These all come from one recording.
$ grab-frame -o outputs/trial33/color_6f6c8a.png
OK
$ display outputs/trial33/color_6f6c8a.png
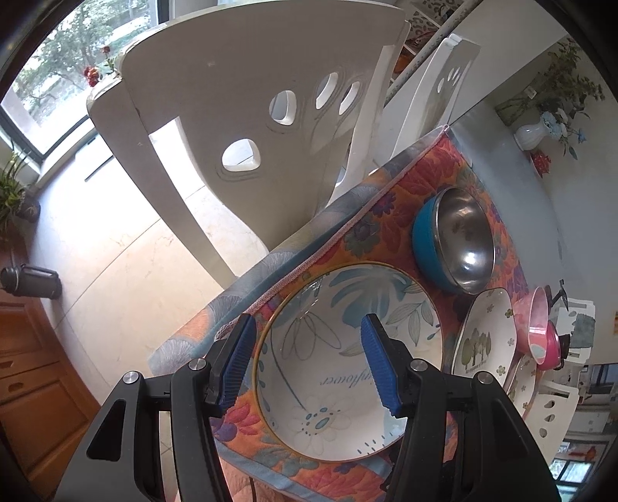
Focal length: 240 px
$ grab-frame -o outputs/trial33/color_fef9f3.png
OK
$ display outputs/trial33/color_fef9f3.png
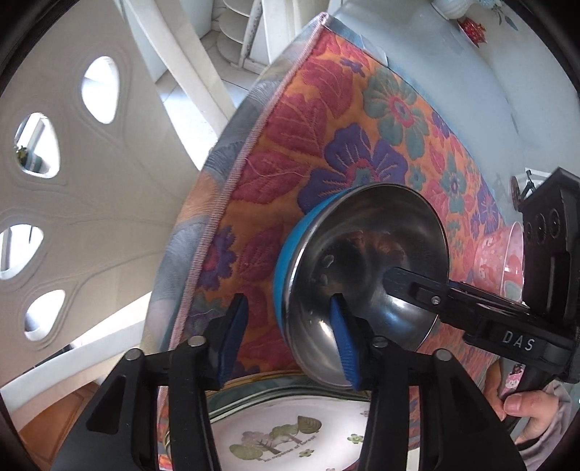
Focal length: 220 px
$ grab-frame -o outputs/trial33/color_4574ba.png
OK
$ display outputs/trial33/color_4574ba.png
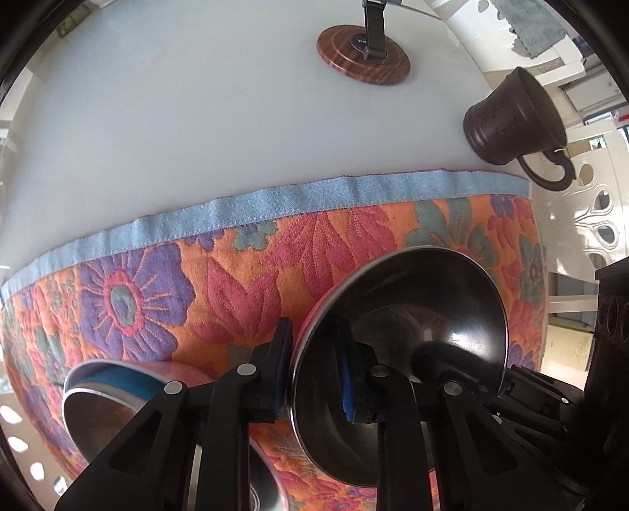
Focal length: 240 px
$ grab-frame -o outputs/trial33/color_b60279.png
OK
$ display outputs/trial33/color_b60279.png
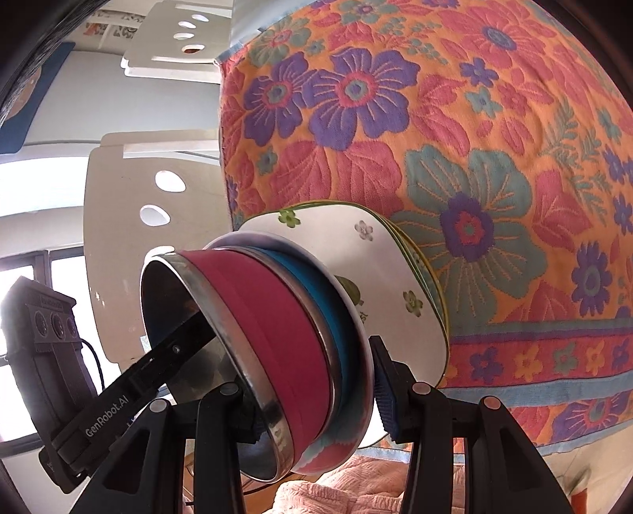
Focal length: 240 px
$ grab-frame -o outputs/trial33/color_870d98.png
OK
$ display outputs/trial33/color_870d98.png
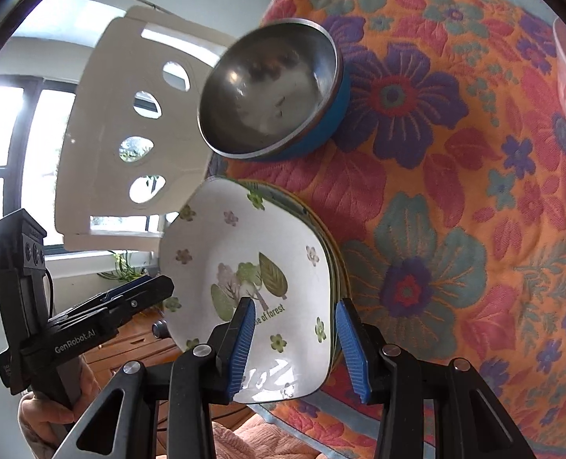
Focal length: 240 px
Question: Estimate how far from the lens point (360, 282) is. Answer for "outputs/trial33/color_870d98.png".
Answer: 17.1 cm

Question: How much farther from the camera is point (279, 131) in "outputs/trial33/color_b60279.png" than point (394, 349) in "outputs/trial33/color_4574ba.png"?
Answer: 6.5 cm

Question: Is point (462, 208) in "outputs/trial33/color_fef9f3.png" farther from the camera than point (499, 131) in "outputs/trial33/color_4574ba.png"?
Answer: yes

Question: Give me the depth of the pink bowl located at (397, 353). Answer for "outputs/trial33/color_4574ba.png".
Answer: 14.3 cm

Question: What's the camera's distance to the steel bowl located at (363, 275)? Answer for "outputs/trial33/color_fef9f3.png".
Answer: 13.2 cm

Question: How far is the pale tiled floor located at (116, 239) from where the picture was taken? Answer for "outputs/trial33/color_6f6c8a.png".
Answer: 78.0 cm

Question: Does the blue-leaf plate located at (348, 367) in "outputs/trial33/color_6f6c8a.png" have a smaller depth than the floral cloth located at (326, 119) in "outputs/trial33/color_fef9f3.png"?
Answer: no

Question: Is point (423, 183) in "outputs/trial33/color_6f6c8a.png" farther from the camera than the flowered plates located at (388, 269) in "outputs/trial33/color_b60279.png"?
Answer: yes

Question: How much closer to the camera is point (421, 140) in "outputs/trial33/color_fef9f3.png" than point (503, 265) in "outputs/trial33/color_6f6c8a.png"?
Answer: 13.6 cm

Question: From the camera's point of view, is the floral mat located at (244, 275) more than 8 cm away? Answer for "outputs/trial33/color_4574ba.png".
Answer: yes

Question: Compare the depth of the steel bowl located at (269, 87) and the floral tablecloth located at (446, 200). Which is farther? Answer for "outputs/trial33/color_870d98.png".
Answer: the steel bowl

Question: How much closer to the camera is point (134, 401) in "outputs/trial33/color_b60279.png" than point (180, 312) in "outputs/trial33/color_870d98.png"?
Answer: 13.6 cm

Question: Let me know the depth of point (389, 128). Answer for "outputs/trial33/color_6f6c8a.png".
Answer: 91.2 cm

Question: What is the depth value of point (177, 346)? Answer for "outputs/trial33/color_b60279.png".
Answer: 11.3 cm

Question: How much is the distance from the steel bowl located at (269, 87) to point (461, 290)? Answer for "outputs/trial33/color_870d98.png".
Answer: 21.3 cm

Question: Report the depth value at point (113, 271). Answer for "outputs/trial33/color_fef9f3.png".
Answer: 16.9 cm

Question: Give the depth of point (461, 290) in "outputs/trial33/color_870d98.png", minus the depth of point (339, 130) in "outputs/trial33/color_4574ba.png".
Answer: -2.7 cm

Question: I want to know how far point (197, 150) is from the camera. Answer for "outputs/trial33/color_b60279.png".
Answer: 33.2 cm

